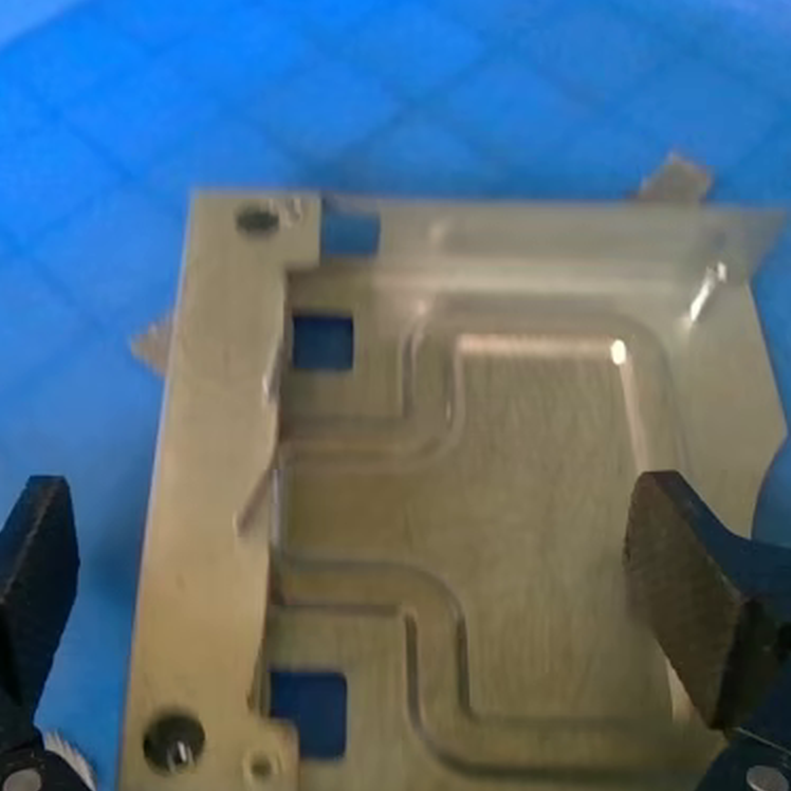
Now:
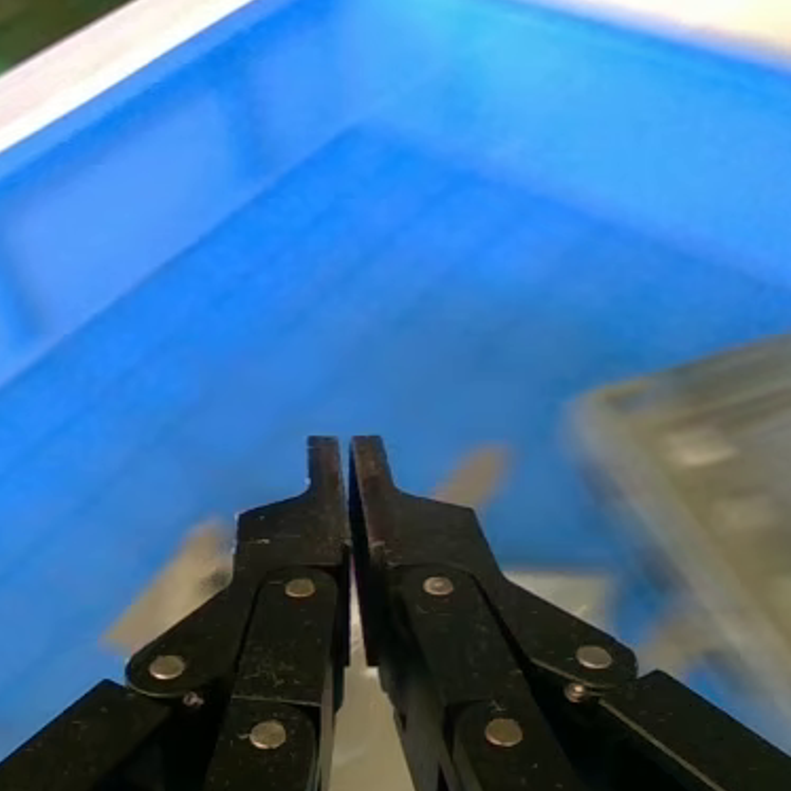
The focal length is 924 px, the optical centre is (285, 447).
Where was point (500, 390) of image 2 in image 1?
[715, 112]
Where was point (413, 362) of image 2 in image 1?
[596, 68]
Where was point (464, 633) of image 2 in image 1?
on the gripper
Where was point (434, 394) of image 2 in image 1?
[623, 109]
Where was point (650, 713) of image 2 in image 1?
on the gripper
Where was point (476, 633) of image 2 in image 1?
on the gripper
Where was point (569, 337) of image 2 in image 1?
out of view
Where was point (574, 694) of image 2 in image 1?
on the gripper
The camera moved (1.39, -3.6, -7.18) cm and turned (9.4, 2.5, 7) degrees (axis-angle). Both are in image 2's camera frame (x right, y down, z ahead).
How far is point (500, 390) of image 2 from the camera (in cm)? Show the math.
Match in image 1: (715, 112)
Lens distortion: small
With the camera's turn undone = (715, 112) rotated by (-9.4, -2.5, -7) degrees = (616, 236)
Shift in y = 236 - 390 = -154 px
Pixels from centre = 236 - 447 = -211 px
Depth = (focal length * move down - pixels from centre * move ahead) / shift = (924 * (-3.6) - (-211) * (-7.18)) / (-154) = (-3326.4 - 1514.98) / (-154) = -4841.38 / (-154) = 31.4 cm
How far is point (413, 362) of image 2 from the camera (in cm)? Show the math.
Match in image 1: (596, 68)
Lens distortion: small
With the camera's turn undone = (596, 68) rotated by (-9.4, -2.5, -7) degrees = (500, 209)
Shift in y = 209 - 362 = -153 px
Pixels from centre = 209 - 447 = -238 px
Depth = (focal length * move down - pixels from centre * move ahead) / shift = (924 * (-3.6) - (-238) * (-7.18)) / (-153) = (-3326.4 - 1708.84) / (-153) = -5035.24 / (-153) = 32.9 cm
